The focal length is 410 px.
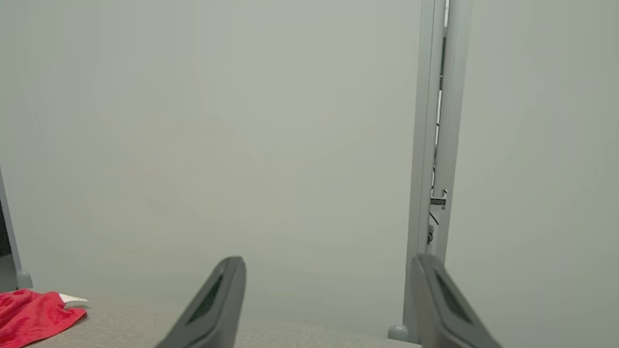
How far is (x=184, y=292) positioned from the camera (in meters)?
0.88

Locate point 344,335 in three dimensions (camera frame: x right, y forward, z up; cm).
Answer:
(4.1, 48.7, -19.8)

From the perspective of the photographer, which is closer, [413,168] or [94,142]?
[413,168]

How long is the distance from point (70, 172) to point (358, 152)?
2.162ft

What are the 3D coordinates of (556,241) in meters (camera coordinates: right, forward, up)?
(0.395, 0.638, -0.108)

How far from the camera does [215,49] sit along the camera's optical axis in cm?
76.3

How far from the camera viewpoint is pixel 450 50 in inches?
25.57

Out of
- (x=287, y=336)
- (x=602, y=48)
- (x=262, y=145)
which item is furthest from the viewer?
(x=262, y=145)

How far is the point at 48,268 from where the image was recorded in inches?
39.61

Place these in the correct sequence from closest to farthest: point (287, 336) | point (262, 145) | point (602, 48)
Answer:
1. point (287, 336)
2. point (602, 48)
3. point (262, 145)

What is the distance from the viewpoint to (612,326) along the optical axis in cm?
62.6

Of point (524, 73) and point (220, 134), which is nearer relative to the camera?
point (524, 73)

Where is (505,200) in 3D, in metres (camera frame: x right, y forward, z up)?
(0.318, 0.656, -0.043)

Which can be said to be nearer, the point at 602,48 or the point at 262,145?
the point at 602,48

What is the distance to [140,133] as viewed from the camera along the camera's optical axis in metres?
0.85

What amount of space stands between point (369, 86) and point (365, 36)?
0.260 ft

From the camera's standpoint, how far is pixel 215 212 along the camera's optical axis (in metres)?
0.82

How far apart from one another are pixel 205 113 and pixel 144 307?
383 millimetres

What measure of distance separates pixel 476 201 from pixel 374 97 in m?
0.24

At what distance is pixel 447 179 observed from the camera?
68.2 centimetres

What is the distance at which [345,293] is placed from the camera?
765 millimetres

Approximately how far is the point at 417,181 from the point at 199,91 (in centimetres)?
43.7

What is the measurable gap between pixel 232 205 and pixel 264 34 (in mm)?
325
